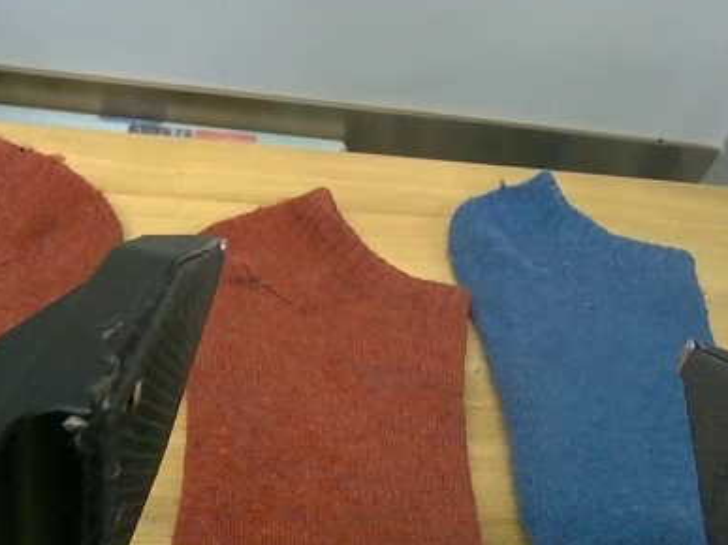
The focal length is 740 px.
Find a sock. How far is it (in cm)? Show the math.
Location: (326, 482)
Edges: (184, 455), (469, 478)
Size in the image = sqrt((469 - 184)^2 + (478 - 455)^2) = 286 px
True size ≈ 8.2 cm
Distance = focal length * true size / size in the image = 740 * 8.2 / 286 = 21.2 cm
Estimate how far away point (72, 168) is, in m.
0.249
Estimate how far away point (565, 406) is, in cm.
24.3
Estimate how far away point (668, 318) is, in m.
0.269
